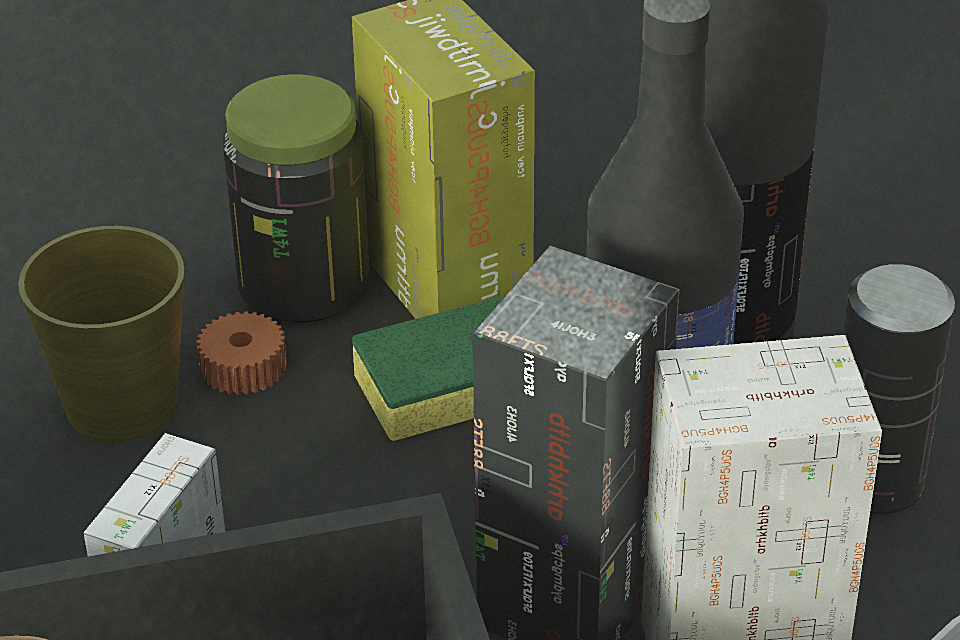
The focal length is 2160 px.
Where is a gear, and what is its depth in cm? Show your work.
Pixel: (241, 353)
Edge pixels: (198, 358), (285, 348)
Size in pixels = sqrt((285 - 198)^2 + (358 - 348)^2) = 88 px
Physical size: about 5.0 cm
Distance = focal length * physical size / size in pixels = 2160 * 5.0 / 88 = 122.7 cm
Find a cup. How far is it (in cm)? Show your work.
Pixel: (114, 359)
Edge pixels: (101, 226), (101, 441)
Size in pixels = 441 - 226 = 215 px
Physical size: about 11.9 cm
Distance = focal length * physical size / size in pixels = 2160 * 11.9 / 215 = 119.6 cm
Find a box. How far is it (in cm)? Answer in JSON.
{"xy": [444, 153], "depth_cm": 117.3}
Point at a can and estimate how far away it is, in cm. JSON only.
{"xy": [900, 370], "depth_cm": 108.1}
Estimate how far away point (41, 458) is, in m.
1.191
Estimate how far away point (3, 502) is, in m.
1.164
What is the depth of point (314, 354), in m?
1.256
